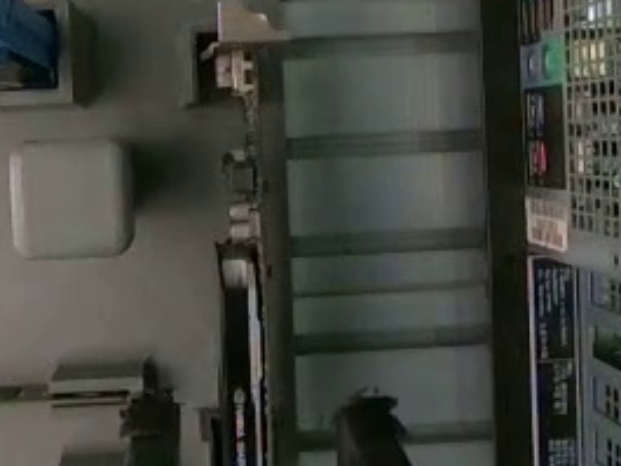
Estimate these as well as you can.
Prompt: The gpu located at <247, 350> — depth?
1) 11.5 inches
2) 22.7 inches
Response: 1)

Prompt: Distance of the gpu located at <247, 350> relative to the point at <577, 453>?
1) 15.2 inches
2) 6.1 inches
3) 9.7 inches
Response: 2)

Prompt: How far away does the point at <33, 443> sit from the point where this was shot?
1) 30.3 inches
2) 14.2 inches
Response: 2)

Prompt: Give the depth of the point at <57, 399> relative to the camera.
1) 28.3 inches
2) 13.3 inches
Response: 2)

